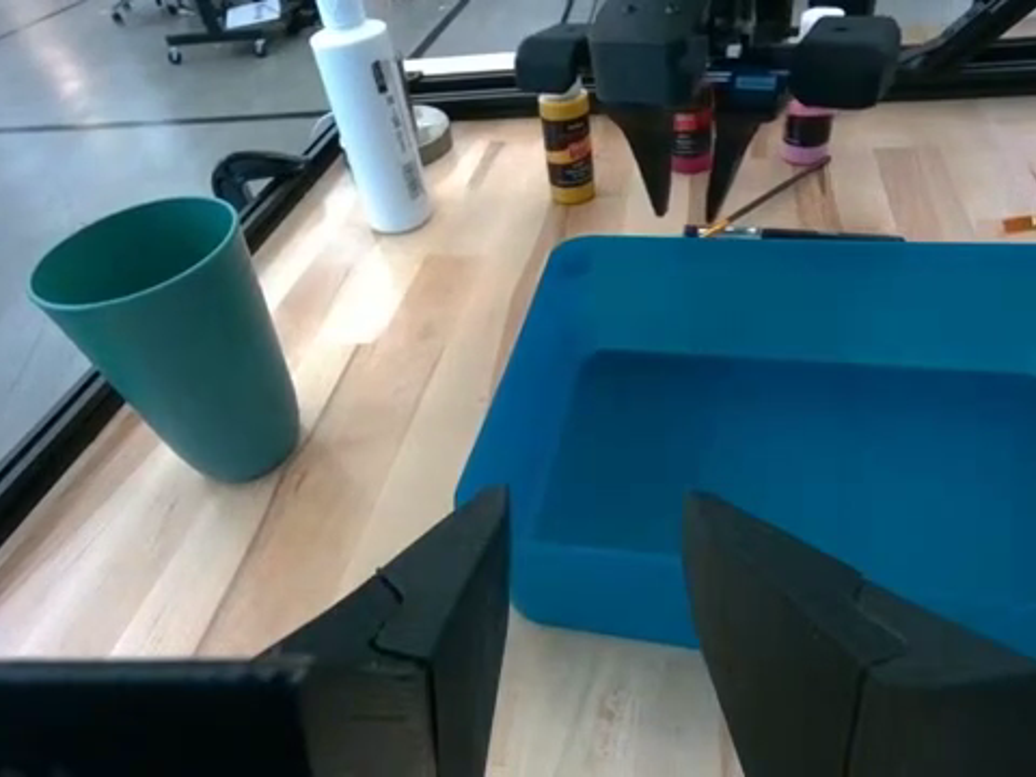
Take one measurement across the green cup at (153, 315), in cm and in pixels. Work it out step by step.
True size ≈ 12.9 cm
Endpoints: (119, 212), (206, 474)
Size in pixels = √((206 − 119)² + (474 − 212)²) = 276 px
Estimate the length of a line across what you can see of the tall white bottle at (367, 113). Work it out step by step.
True size ≈ 4.9 cm
Endpoints: (337, 123), (407, 102)
Size in pixels = √((407 − 337)² + (123 − 102)²) = 73 px
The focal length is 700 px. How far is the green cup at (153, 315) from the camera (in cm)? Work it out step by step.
Depth = focal length × true size / size in pixels = 700 × 12.9 / 276 = 32.7 cm
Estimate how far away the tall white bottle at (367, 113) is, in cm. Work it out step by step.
Depth = focal length × true size / size in pixels = 700 × 4.9 / 73 = 47.0 cm
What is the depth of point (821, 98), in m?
0.32
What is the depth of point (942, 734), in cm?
4.9
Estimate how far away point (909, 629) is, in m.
0.06
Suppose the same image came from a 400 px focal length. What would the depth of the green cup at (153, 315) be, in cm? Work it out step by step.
Depth = focal length × true size / size in pixels = 400 × 12.9 / 276 = 18.7 cm
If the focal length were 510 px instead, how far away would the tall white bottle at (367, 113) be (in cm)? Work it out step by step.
Depth = focal length × true size / size in pixels = 510 × 4.9 / 73 = 34.2 cm
